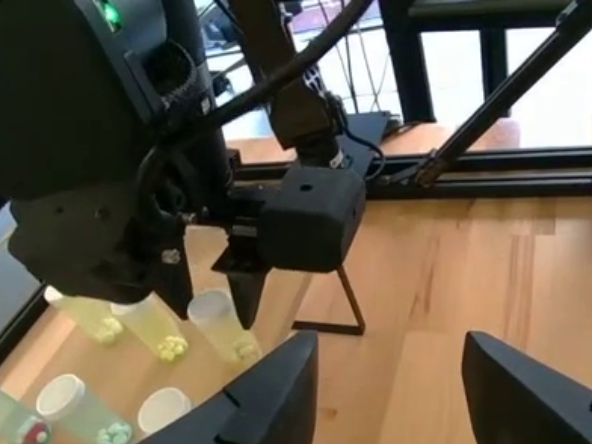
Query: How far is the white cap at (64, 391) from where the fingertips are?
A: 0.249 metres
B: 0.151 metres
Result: A: 0.249 metres
